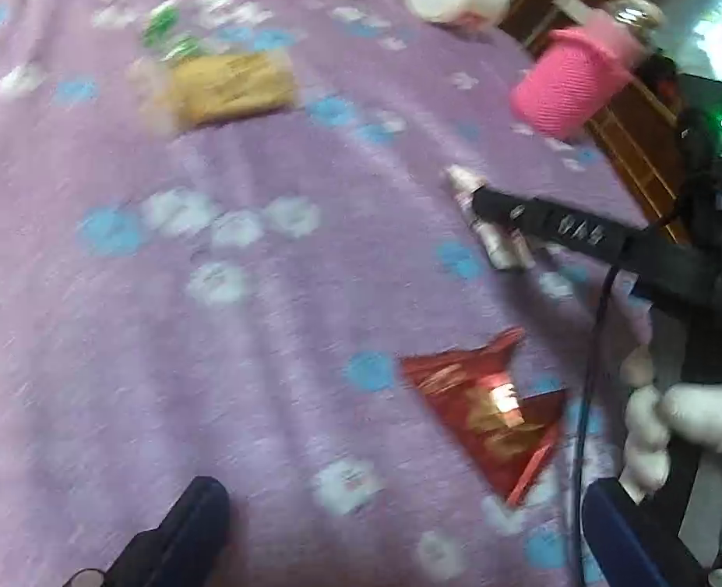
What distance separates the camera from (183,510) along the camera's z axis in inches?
3.80

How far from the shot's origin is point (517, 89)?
44.3 centimetres

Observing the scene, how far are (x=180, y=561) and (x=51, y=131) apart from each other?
0.577ft

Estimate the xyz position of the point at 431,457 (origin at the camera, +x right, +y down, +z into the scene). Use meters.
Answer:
(0.025, 0.059, 0.164)

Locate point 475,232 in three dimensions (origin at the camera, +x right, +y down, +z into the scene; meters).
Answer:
(0.065, -0.035, 0.267)

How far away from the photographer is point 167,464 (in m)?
0.120

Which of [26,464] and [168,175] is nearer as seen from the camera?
[26,464]

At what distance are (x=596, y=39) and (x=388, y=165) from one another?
0.918 ft

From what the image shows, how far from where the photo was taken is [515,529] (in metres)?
0.160

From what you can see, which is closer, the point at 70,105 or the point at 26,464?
the point at 26,464

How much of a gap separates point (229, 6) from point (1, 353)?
0.271m

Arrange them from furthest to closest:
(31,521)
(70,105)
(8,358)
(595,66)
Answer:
(595,66) → (70,105) → (8,358) → (31,521)

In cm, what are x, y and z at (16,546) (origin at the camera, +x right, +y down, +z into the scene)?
(-8.9, 5.9, 8.5)

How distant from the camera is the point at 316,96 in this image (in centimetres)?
27.0

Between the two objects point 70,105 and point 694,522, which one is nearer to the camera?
point 694,522

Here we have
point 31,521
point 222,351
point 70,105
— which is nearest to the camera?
point 31,521

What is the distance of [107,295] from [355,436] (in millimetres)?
95

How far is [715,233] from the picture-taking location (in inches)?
5.72

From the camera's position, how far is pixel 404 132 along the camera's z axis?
29.5 cm

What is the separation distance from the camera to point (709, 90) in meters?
0.145

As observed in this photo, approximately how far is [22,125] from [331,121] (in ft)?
0.543

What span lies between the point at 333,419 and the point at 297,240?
0.077 m

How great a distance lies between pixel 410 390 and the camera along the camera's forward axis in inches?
7.01
